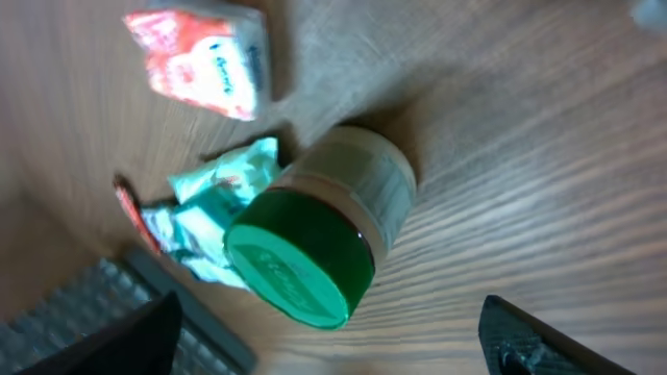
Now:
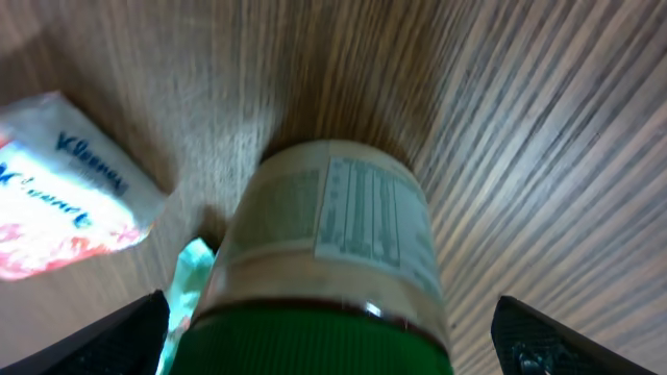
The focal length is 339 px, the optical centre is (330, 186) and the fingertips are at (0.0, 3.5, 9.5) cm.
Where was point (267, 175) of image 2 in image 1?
[344, 138]
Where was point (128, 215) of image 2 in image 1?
[253, 104]
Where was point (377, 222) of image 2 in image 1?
[384, 200]
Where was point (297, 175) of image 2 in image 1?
[361, 151]
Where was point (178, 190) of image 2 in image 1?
[281, 103]
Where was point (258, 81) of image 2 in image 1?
[374, 85]
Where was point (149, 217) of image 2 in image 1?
[260, 110]
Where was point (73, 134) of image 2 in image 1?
[257, 46]
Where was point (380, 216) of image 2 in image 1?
[388, 198]
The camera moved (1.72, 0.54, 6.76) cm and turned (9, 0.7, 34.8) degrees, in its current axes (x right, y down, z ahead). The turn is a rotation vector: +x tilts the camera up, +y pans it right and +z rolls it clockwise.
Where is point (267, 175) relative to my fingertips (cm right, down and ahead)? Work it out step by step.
Match in image 1: (344, 138)
Lens distortion: small
Corrected for the turn = (344, 138) rotated by (-9, -0.7, -34.8) degrees = (326, 190)
Parallax in x = 326 − 267 = 59 px
Pixels from centre = 326 − 330 = -4 px
Depth = (focal length × move right − pixels from centre × move ahead) ÷ parallax = (339 × 1.72 − (-4) × 6.76) ÷ 59 = (583.08 − (-27.04)) ÷ 59 = 610.12 ÷ 59 = 10.3 cm
Right of the camera = (x − centre x) × depth ÷ focal length = (267 − 330) × 10.3 ÷ 339 = -1.9 cm
Down from the camera = (y − centre y) × depth ÷ focal length = (175 − 186) × 10.3 ÷ 339 = -0.3 cm
From the fingertips = (right, down, depth) − fingertips = (-1.9, -0.3, 10.3) − (0.0, 3.5, 9.5) = (-1.9, -3.8, 0.8) cm
Between the fingers? no
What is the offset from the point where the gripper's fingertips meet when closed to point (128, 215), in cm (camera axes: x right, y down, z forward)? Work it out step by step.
Match in image 1: (253, 104)
Lens distortion: small
Corrected for the turn = (253, 104) rotated by (-9, -0.7, -34.8) degrees = (233, 214)
Parallax in x = 233 − 128 = 105 px
Pixels from centre = 233 − 330 = -97 px
Depth = (focal length × move right − pixels from centre × move ahead) ÷ parallax = (339 × 1.72 − (-97) × 6.76) ÷ 105 = (583.08 − (-655.72)) ÷ 105 = 1238.8 ÷ 105 = 11.8 cm
Right of the camera = (x − centre x) × depth ÷ focal length = (128 − 330) × 11.8 ÷ 339 = -7.0 cm
Down from the camera = (y − centre y) × depth ÷ focal length = (215 − 186) × 11.8 ÷ 339 = 1.0 cm
From the fingertips = (right, down, depth) − fingertips = (-7.0, 1.0, 11.8) − (0.0, 3.5, 9.5) = (-7.0, -2.5, 2.3) cm
Between the fingers? no
